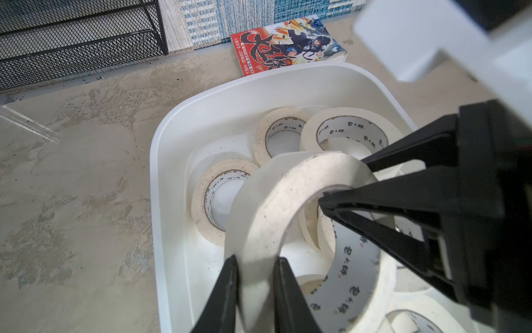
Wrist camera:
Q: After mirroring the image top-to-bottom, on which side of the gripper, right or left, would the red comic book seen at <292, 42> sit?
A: right
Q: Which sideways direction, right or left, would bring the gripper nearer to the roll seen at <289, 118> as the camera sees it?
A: right
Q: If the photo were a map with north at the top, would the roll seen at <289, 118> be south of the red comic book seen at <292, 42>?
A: yes
